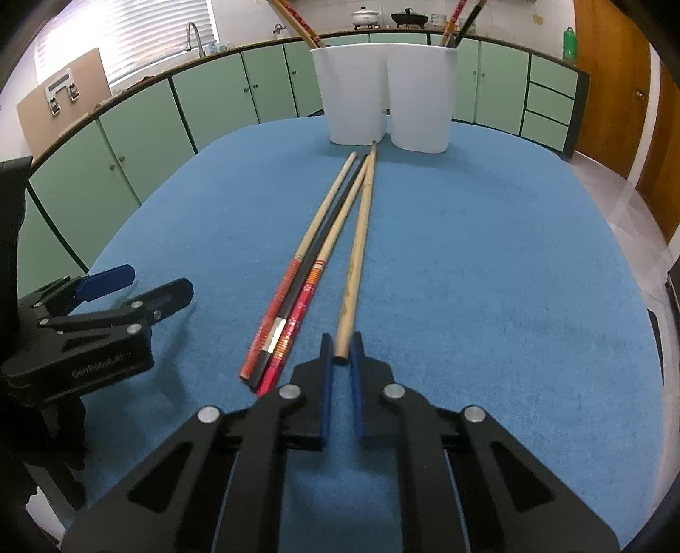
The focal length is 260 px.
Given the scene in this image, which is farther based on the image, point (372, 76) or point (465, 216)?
point (372, 76)

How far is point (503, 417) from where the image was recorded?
92mm

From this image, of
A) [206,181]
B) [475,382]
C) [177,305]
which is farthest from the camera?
[206,181]

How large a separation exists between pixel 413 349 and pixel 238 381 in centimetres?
9.1

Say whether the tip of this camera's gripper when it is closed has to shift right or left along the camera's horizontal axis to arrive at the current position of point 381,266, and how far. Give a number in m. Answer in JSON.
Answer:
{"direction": "right", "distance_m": 0.024}

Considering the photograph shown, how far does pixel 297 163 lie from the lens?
26.2cm

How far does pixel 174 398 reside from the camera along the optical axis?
115mm

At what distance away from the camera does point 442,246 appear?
0.534ft

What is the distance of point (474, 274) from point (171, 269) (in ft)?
0.731

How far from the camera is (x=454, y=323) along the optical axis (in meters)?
0.128

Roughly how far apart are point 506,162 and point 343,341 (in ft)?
0.903

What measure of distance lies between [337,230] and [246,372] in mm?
108

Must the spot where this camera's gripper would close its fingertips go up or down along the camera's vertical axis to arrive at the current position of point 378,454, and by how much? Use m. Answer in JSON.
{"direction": "down", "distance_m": 0.039}

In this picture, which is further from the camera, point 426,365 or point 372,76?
point 372,76

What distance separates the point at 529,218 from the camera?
0.174 metres

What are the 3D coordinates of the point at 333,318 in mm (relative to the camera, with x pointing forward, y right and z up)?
(139, -4, -21)

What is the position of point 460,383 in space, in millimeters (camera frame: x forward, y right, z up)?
(108, 57, -50)

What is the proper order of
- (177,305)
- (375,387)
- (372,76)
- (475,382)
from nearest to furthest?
(375,387), (475,382), (177,305), (372,76)

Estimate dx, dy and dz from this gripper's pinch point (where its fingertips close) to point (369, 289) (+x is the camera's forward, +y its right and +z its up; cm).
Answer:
(1.9, 1.5, 3.0)

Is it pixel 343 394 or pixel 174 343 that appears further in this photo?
pixel 174 343

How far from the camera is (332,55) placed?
0.620ft

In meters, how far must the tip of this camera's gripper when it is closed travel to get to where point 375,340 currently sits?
0.017

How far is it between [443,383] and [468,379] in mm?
13

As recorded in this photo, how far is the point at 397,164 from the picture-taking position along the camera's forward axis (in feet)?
0.778

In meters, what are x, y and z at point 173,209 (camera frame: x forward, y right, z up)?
(0.244, -0.188, 0.078)

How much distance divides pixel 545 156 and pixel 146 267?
49.9 cm

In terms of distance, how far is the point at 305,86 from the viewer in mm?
1690
